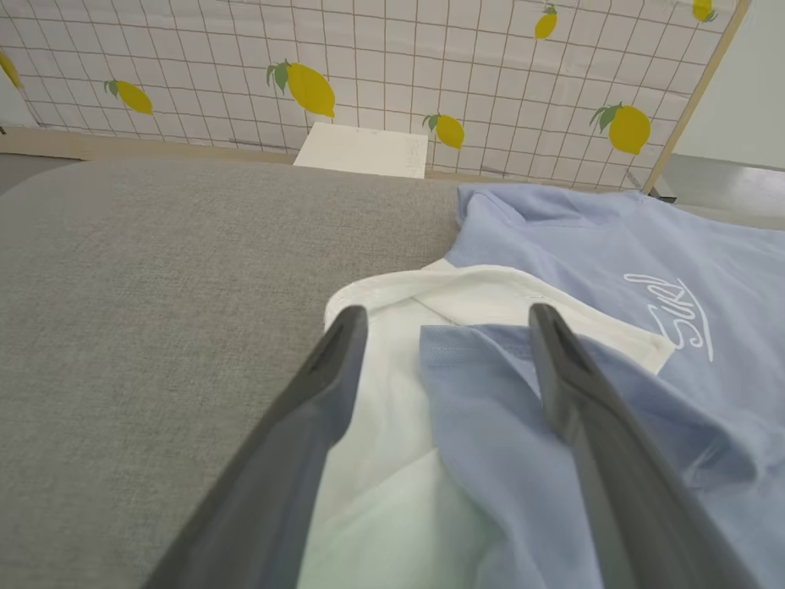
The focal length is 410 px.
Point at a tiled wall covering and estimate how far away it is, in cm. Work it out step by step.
Pixel: (544, 87)
Edges: (24, 94), (690, 94)
Size in the image = 690 - 24 = 666 px
Real size ≈ 127.0 cm
Depth = focal length * real size / size in the image = 410 * 127.0 / 666 = 78.2 cm
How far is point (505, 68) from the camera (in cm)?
70.2
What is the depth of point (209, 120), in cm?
79.8
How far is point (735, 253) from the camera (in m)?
0.289
